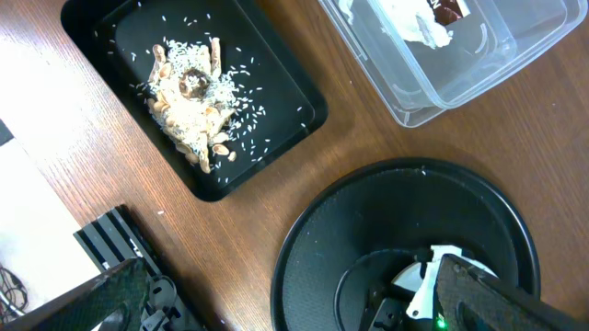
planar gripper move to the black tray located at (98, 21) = left: 237 mm; up: 72 mm
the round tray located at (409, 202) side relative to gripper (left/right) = right
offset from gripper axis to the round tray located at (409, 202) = right: 154 mm; down: 148 mm
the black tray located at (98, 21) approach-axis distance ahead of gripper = 325 mm
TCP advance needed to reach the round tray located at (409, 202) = 269 mm
